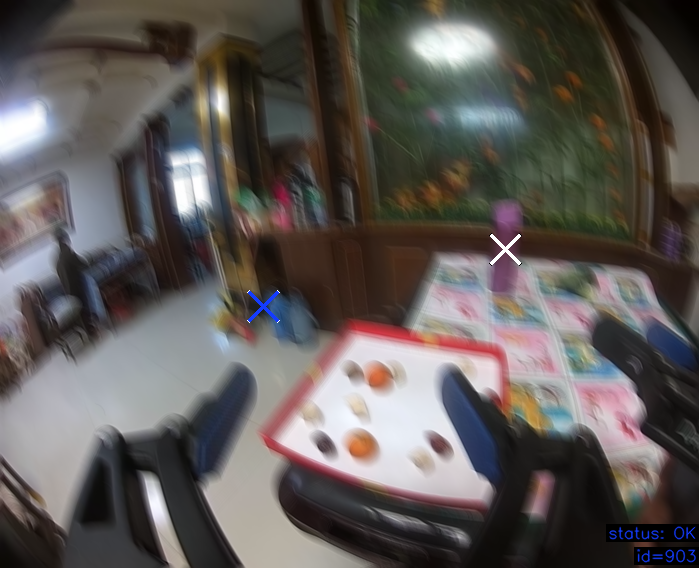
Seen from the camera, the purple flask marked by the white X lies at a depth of 538 millimeters.
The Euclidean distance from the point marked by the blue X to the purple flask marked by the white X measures 1996 millimeters.
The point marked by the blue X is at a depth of 2213 millimeters.
